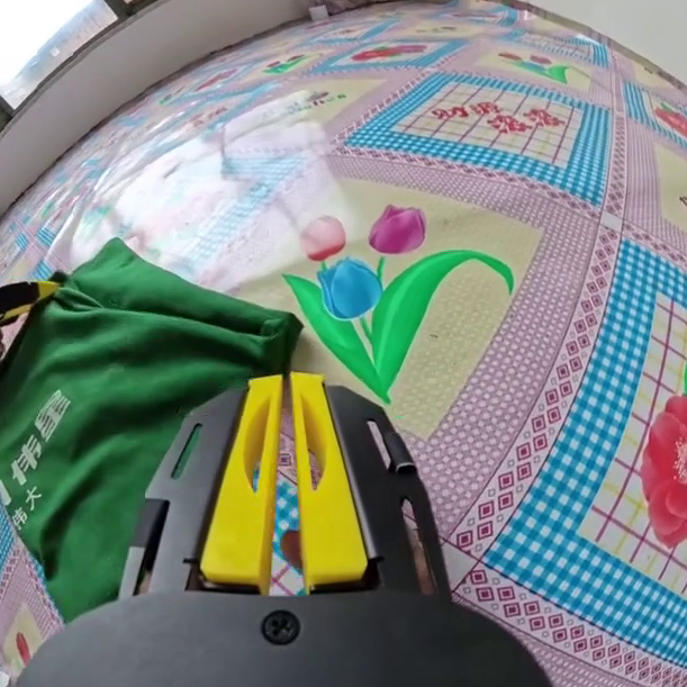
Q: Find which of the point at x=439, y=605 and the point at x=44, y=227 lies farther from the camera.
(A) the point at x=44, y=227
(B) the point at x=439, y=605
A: A
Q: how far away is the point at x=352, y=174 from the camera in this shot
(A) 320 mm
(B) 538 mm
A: A
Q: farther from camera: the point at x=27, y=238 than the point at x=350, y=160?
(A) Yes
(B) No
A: A
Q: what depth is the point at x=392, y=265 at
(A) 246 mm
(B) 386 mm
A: A
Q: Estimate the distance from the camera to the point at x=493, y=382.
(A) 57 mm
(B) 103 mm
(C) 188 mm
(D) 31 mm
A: C
